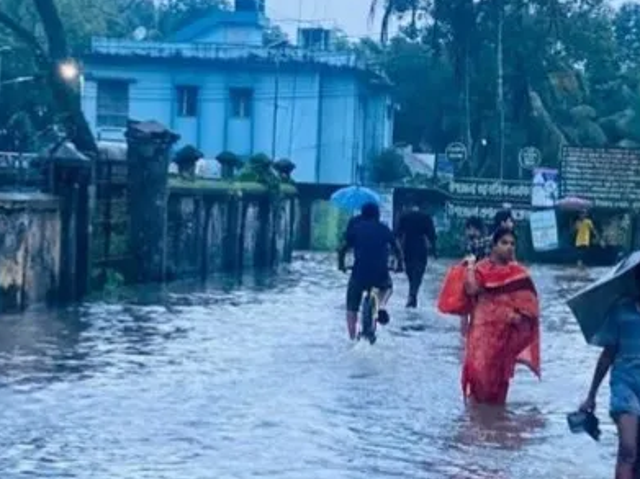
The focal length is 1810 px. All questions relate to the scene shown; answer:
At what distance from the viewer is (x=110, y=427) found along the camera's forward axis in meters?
14.0

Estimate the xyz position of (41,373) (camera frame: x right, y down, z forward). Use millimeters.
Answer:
(-2695, 1306, 17724)

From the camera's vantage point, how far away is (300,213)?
190 feet

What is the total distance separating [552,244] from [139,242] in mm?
21504

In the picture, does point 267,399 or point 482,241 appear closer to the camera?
point 267,399

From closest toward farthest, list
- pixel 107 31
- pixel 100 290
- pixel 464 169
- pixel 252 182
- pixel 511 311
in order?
pixel 511 311
pixel 100 290
pixel 252 182
pixel 464 169
pixel 107 31

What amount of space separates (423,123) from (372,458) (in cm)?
5630

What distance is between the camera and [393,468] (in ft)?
40.7

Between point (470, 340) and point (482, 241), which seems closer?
point (470, 340)

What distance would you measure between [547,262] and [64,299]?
26.3 metres

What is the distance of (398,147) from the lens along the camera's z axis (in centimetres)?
6479

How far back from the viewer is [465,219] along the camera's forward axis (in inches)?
2072

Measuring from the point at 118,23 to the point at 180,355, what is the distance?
60160mm

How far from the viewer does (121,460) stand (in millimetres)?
12438

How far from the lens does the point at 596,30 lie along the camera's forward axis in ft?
206

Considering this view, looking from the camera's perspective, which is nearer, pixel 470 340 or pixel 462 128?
pixel 470 340

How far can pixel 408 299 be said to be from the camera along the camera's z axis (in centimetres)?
2905

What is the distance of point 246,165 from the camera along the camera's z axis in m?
46.9

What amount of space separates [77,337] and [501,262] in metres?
8.05

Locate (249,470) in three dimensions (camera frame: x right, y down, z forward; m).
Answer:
(-0.47, 1.55, 12.17)

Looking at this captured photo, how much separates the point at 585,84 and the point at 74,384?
45.8 meters

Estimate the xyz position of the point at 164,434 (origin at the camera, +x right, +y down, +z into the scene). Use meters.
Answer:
(-1.18, 1.48, 13.79)

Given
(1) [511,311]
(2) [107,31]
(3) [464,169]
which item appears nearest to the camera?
(1) [511,311]
